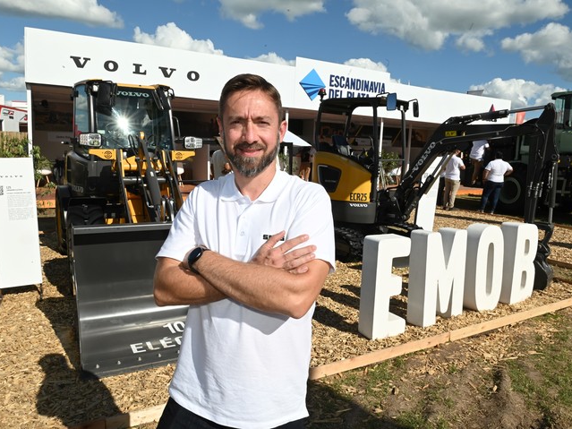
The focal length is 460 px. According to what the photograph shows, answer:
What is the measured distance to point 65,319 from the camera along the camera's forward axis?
4.92 meters

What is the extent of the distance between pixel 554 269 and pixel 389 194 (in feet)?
9.75

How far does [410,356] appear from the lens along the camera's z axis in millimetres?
4320

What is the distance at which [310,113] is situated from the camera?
19.0 m

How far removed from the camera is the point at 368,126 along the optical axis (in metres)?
10.7

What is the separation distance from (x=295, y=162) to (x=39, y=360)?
1490 cm

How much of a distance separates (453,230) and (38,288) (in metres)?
4.91

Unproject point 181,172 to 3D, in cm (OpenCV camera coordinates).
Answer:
(-161, -65, 715)

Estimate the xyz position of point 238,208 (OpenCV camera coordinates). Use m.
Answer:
(-0.19, -0.02, 1.81)

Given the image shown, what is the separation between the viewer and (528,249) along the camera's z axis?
230 inches

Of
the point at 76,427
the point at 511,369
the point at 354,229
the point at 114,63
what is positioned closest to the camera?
the point at 76,427

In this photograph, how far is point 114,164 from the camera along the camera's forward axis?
6.53 m

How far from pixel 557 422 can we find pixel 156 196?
4.53 metres

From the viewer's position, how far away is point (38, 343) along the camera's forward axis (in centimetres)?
431

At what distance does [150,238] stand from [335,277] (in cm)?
305

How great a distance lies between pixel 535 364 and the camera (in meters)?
4.26

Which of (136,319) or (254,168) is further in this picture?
(136,319)

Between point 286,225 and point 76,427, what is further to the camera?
point 76,427

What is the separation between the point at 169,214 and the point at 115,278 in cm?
107

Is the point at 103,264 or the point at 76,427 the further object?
the point at 103,264

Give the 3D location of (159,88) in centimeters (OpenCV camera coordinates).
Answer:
(-199, -199, 731)

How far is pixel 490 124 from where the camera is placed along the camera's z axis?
23.4 feet

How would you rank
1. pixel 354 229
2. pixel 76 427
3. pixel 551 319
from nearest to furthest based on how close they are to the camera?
pixel 76 427 < pixel 551 319 < pixel 354 229
